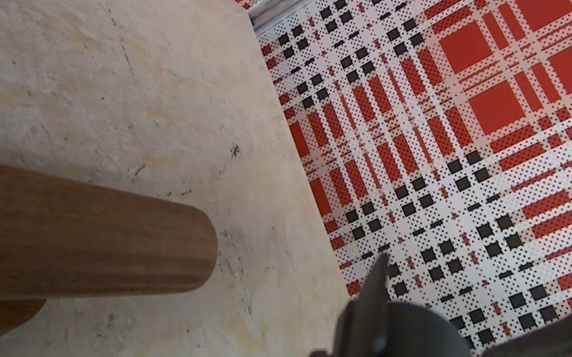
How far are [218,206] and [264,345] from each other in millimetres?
140

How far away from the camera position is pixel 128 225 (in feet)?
0.750

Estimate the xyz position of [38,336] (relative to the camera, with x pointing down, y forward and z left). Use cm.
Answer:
(8.2, 26.1, 13.7)

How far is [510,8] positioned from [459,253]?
0.408 metres

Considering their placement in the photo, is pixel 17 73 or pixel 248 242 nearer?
pixel 17 73

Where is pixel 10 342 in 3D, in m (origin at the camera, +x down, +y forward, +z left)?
(0.080, 0.249, 0.144)

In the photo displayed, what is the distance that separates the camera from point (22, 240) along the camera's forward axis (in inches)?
7.18

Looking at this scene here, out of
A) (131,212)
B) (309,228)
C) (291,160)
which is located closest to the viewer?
(131,212)

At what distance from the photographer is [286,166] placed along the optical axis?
64.6 cm

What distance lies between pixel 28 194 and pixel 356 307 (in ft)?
0.531

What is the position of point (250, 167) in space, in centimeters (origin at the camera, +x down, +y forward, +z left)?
(-1.5, 55.1, 4.2)

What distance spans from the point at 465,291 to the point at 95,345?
572 millimetres

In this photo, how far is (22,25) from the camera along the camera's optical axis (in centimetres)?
33.1

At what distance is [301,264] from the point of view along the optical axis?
1.858 feet

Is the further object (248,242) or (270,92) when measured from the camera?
(270,92)

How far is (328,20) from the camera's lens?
795 mm

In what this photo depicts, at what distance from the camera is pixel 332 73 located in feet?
2.577

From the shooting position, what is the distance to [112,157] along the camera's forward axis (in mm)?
359

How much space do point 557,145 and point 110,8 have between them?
2.142 feet

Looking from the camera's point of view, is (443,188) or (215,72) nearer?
(215,72)

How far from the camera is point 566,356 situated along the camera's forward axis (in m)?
0.138

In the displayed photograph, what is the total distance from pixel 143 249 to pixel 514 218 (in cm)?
60.6

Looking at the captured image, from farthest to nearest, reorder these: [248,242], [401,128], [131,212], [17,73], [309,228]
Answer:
[401,128]
[309,228]
[248,242]
[17,73]
[131,212]
